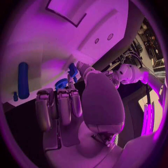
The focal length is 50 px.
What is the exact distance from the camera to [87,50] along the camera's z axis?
10.9 cm

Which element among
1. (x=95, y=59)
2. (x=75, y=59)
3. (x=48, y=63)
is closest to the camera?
(x=48, y=63)

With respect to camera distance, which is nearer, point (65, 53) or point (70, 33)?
point (70, 33)

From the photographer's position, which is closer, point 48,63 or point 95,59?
point 48,63

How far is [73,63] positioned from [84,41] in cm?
5.6

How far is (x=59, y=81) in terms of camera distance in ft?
0.570

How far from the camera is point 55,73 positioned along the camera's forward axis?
0.123 metres

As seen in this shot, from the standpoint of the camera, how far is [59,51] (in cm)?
7.5

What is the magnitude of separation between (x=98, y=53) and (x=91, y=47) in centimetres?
6.0

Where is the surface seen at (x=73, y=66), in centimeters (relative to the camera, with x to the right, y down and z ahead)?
(-2.4, -3.5, 11.7)

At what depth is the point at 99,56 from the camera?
0.177 metres

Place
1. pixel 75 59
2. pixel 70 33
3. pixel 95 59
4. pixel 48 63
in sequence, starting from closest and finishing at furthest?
pixel 70 33 → pixel 48 63 → pixel 75 59 → pixel 95 59

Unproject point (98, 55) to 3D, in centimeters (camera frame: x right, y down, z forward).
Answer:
(6.4, -9.1, 16.8)

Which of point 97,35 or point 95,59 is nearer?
point 97,35

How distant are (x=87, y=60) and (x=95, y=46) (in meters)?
0.056

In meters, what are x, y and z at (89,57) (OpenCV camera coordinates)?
(0.023, -0.072, 0.152)

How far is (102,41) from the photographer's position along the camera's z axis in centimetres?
10.0

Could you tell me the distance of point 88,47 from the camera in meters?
0.103

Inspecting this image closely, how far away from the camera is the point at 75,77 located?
0.232 m

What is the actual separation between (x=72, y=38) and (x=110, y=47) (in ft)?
0.546

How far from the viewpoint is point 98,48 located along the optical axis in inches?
5.01

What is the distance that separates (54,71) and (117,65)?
1.591m

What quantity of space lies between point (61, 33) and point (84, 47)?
0.058 meters
